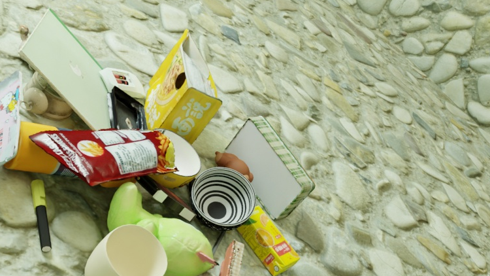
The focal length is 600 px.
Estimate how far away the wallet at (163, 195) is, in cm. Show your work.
Edges: (136, 178), (195, 216)
True size ≈ 12.1 cm
Size in pixels = sqrt((195 - 136)^2 + (216 - 178)^2) = 70 px
Depth = focal length * true size / size in pixels = 600 * 12.1 / 70 = 103.7 cm
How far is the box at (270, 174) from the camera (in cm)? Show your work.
Edges: (240, 128), (297, 205)
True size ≈ 20.3 cm
Size in pixels = sqrt((297 - 240)^2 + (205 - 128)^2) = 96 px
Depth = focal length * true size / size in pixels = 600 * 20.3 / 96 = 126.9 cm
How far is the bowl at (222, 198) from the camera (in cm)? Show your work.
Edges: (190, 198), (255, 198)
True size ≈ 12.1 cm
Size in pixels = 255 - 190 = 65 px
Depth = focal length * true size / size in pixels = 600 * 12.1 / 65 = 111.7 cm
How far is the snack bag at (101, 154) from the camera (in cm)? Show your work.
Edges: (37, 145), (172, 142)
True size ≈ 20.8 cm
Size in pixels = sqrt((172 - 37)^2 + (145 - 142)^2) = 135 px
Depth = focal length * true size / size in pixels = 600 * 20.8 / 135 = 92.4 cm
